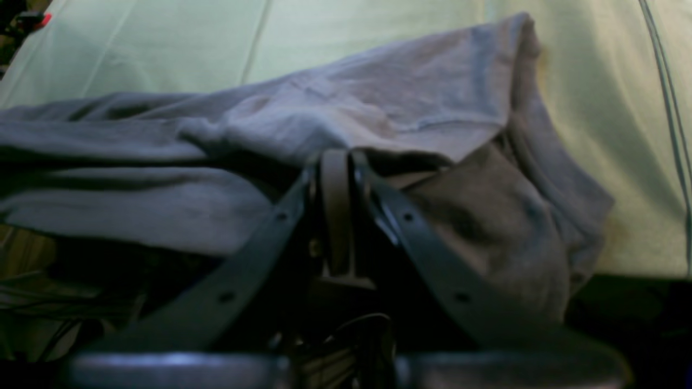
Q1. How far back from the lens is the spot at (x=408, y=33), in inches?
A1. 11.3 in

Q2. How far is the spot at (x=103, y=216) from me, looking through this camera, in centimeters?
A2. 26.8 cm

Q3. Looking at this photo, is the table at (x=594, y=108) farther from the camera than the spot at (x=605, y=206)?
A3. yes

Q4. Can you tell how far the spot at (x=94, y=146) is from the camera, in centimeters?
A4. 27.0 cm

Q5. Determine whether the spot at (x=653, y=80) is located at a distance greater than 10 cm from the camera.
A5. yes

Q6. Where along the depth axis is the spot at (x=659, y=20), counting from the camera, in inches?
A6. 9.0 in

